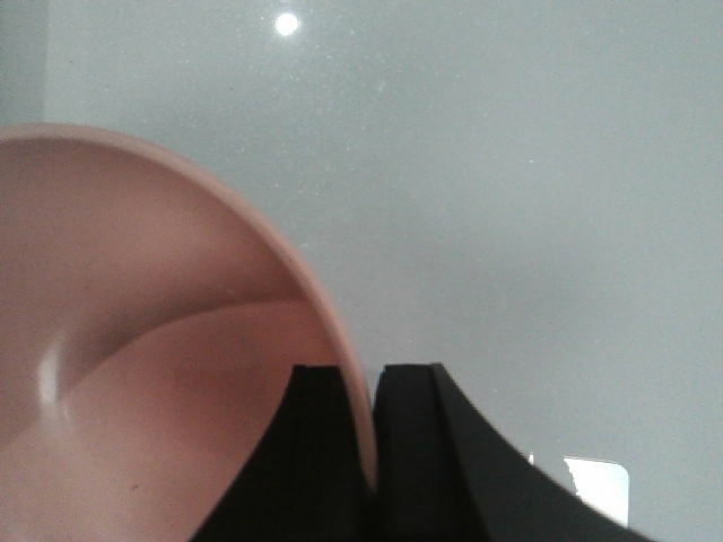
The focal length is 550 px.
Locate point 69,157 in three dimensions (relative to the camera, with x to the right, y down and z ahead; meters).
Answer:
(-0.065, -0.023, 0.126)

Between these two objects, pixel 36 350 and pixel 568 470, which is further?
pixel 568 470

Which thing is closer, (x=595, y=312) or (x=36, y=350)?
(x=36, y=350)

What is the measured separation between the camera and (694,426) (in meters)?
0.192

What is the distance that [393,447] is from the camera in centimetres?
8.6

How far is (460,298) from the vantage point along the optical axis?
21.0cm

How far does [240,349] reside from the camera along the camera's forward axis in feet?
0.495

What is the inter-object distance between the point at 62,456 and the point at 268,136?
0.447ft

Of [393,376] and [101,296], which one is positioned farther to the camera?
[101,296]

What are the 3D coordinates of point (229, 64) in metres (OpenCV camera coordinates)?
(-0.054, -0.081, 0.234)

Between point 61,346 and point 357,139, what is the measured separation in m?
0.128

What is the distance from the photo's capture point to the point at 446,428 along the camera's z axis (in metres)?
0.087

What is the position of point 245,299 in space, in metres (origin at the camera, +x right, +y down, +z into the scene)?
(-0.030, 0.011, 0.150)

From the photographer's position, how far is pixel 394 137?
22.0cm

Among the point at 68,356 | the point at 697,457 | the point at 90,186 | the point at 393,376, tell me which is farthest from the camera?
the point at 697,457

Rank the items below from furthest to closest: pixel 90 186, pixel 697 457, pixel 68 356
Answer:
pixel 697 457
pixel 68 356
pixel 90 186

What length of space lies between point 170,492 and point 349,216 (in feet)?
0.379

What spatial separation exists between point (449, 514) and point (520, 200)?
6.06 inches

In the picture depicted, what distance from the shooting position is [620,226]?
202 mm

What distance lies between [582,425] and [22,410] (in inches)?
6.96

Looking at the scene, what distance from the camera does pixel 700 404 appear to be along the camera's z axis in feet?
0.632

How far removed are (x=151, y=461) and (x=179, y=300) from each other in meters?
0.043

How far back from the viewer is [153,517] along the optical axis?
0.145 m
